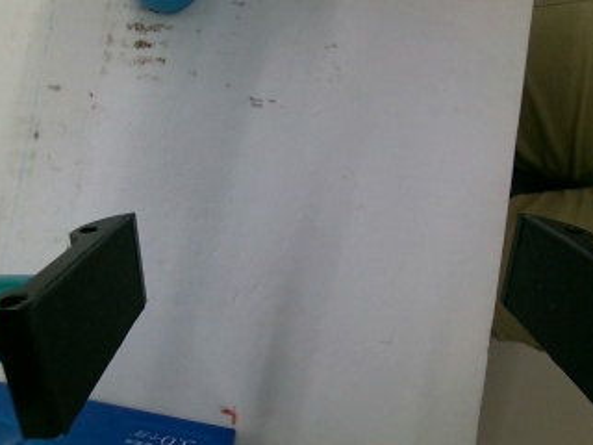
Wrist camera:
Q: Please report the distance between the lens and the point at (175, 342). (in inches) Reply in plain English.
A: The estimated depth of the point at (175, 342) from the camera is 9.4 inches.
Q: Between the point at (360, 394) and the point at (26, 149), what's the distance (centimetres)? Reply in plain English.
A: The direct distance between the point at (360, 394) and the point at (26, 149) works out to 25.2 centimetres.
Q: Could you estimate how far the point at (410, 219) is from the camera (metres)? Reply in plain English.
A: From the lens, the point at (410, 219) is about 0.247 metres away.
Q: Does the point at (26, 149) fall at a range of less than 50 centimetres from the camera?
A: yes
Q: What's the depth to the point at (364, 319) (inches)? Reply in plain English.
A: Measured from the camera, the point at (364, 319) is 9.5 inches away.
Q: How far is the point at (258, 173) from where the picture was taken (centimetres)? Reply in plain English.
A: Along the camera's viewing axis, the point at (258, 173) is 24.6 centimetres out.
